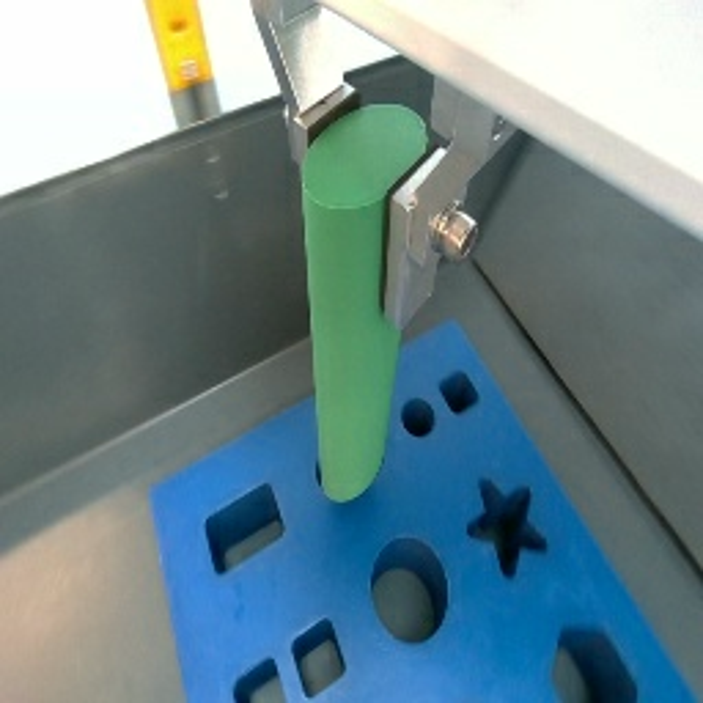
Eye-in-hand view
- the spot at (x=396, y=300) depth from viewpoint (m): 0.13
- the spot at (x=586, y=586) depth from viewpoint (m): 0.24
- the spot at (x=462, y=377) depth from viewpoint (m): 0.30
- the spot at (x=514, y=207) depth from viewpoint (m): 0.39
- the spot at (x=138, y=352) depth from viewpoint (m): 0.31
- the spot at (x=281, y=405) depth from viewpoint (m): 0.35
